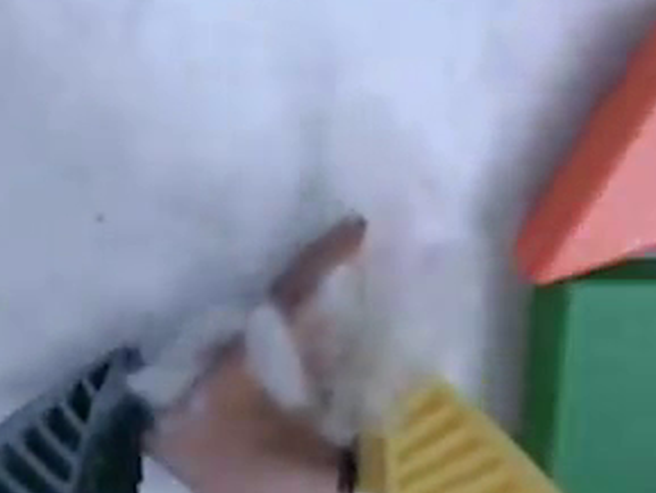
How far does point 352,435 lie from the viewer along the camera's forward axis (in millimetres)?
122

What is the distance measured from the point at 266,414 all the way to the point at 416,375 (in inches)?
0.72

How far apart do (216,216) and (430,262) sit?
0.99 inches

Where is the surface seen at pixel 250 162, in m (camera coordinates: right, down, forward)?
(-0.008, -0.009, 0.112)

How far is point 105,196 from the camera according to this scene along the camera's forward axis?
0.112 meters

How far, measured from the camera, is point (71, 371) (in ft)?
0.396

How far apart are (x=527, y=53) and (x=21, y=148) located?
0.179 feet

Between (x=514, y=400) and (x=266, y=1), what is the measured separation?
59 millimetres

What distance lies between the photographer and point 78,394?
116mm

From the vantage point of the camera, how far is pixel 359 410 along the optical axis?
4.79 inches

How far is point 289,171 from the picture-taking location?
0.370ft

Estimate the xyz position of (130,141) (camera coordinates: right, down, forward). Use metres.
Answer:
(-0.021, -0.011, 0.109)

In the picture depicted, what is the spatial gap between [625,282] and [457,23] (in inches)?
1.32

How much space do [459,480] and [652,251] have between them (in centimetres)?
3.6

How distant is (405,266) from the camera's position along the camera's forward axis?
4.72 inches

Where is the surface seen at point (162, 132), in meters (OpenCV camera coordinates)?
(-0.018, -0.012, 0.109)

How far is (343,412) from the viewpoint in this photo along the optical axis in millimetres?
122

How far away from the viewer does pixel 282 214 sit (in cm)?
11.5
